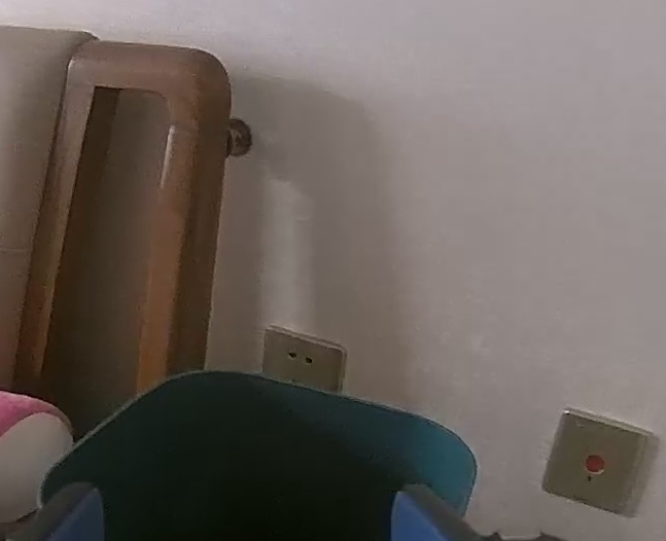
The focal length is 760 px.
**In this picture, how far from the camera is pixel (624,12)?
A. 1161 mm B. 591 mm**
B

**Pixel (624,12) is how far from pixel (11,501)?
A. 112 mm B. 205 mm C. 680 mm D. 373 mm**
C

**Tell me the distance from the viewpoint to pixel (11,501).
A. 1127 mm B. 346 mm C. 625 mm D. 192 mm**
C

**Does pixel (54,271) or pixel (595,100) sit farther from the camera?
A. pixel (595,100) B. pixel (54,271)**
B

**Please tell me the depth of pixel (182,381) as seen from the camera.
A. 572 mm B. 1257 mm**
A

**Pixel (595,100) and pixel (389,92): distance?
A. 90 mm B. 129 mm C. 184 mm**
C

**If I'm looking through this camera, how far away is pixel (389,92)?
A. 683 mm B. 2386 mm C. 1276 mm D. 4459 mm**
A

